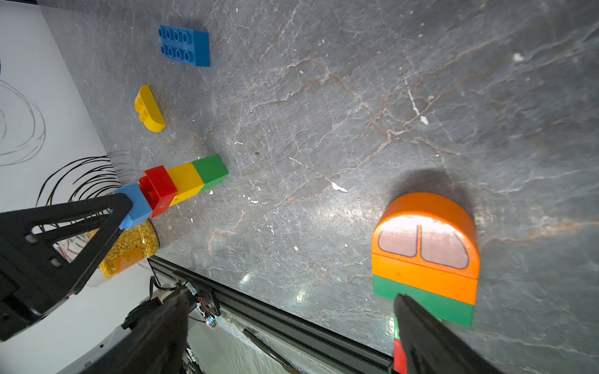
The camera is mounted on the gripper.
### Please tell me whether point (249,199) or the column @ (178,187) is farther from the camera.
point (249,199)

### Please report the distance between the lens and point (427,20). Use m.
about 0.130 meters

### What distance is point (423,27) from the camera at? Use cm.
about 13.2 centimeters

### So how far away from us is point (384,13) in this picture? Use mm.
about 140 millimeters

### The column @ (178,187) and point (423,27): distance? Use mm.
about 249 millimeters

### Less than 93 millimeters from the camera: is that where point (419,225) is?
no

